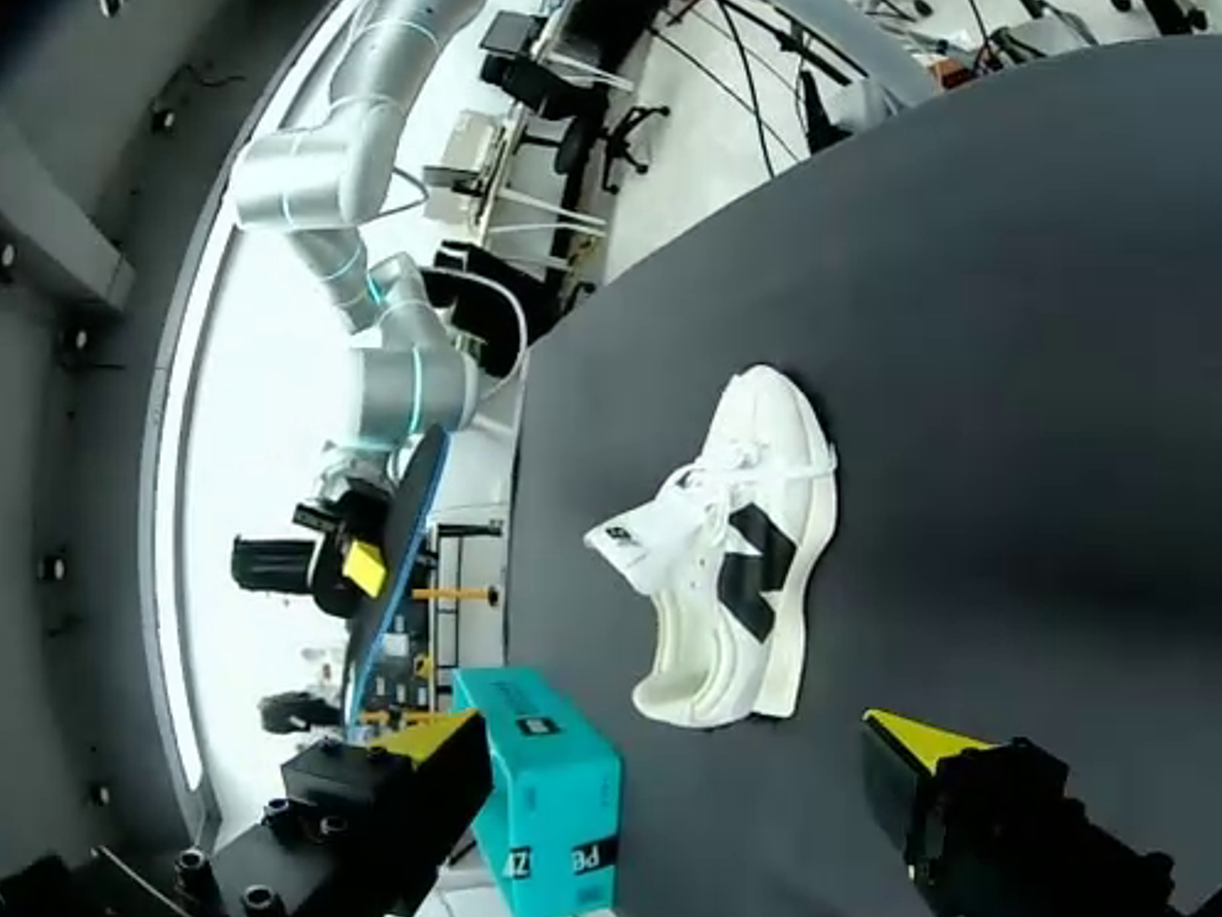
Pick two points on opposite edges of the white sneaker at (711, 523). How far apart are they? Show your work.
True size ≈ 27.2 cm
Edge pixels: (668, 720), (745, 374)
Size in the image = sqrt((745 - 668)^2 + (720 - 374)^2) = 354 px
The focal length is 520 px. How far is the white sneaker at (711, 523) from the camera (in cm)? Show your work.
Depth = focal length * true size / size in the image = 520 * 27.2 / 354 = 40.0 cm
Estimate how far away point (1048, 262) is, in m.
0.234
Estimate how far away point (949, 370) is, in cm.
30.3
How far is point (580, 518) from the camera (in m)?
0.793
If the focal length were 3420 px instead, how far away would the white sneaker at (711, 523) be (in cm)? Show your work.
Depth = focal length * true size / size in the image = 3420 * 27.2 / 354 = 262.8 cm
